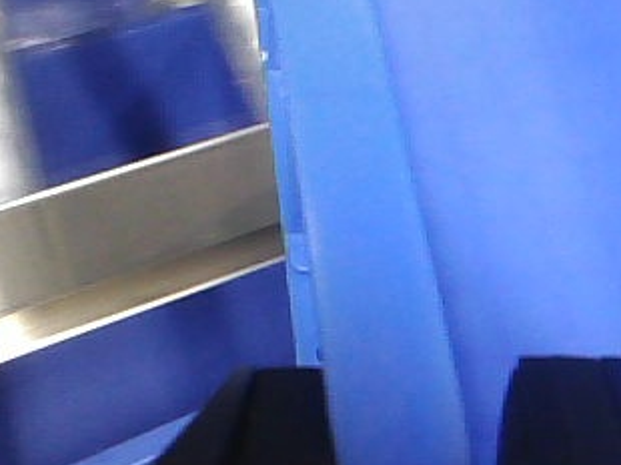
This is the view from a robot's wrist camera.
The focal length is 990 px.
> How far away does the spot at pixel 387,155 sit from the point where this was shot? Round it. Reply in plain English.
From where the picture was taken, the spot at pixel 387,155 is about 14cm away.
> Range to the spot at pixel 473,205? Round it. Reply in plain English.
The z-distance from the camera to the spot at pixel 473,205 is 31cm.
> how far between the spot at pixel 553,209 and the spot at pixel 387,155
Round it. Reply in plain English.
The segment joining the spot at pixel 553,209 and the spot at pixel 387,155 has a length of 18cm.
> please estimate depth for the spot at pixel 605,433
Round it. Reply in plain English.
From the viewpoint of this photo, the spot at pixel 605,433 is 9cm away.
> Estimate how far from the lens the spot at pixel 495,163 is. Round it. Reply in plain English.
The spot at pixel 495,163 lies at roughly 32cm from the camera.
> How far from the camera would you say the spot at pixel 239,143 is? Round it. Reply in plain English.
The depth at the spot at pixel 239,143 is 44cm.
